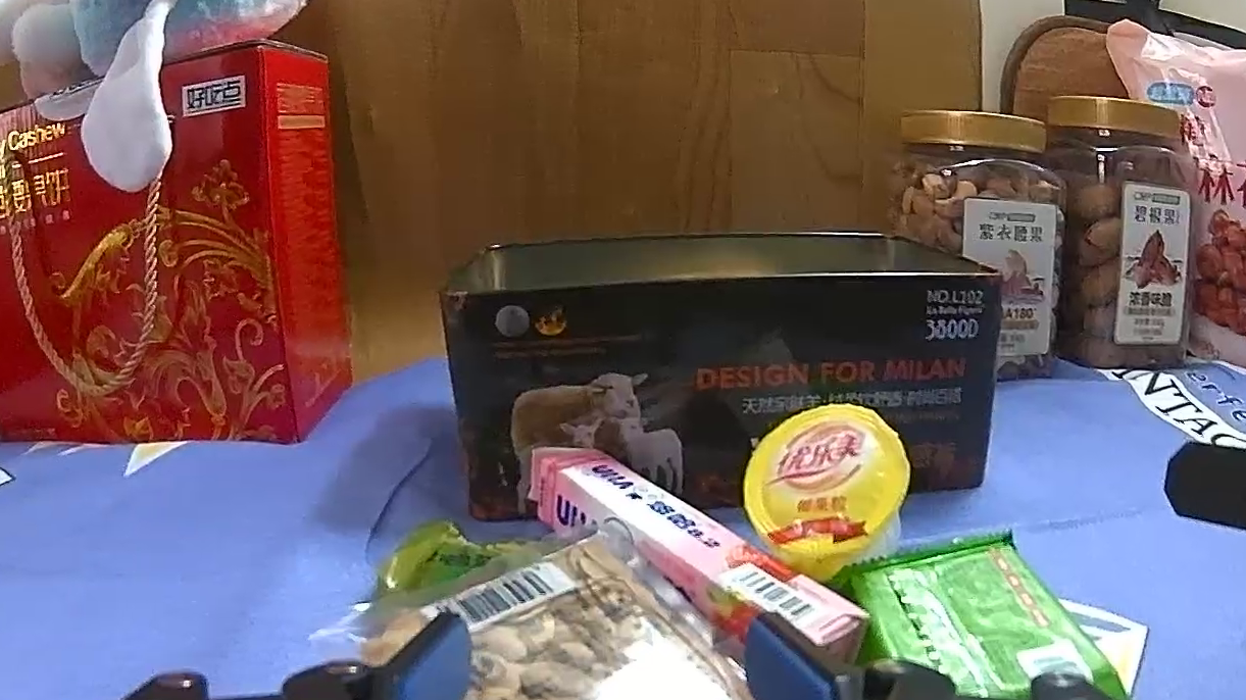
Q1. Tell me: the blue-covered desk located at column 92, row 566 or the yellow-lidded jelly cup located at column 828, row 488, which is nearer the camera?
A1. The yellow-lidded jelly cup.

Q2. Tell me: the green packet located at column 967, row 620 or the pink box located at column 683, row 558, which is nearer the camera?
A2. The green packet.

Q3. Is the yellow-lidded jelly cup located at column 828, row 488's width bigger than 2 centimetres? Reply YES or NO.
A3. YES.

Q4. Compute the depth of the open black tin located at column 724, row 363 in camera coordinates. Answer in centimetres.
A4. 25.1 centimetres.

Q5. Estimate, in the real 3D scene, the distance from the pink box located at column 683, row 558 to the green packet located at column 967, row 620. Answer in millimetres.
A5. 77 millimetres.

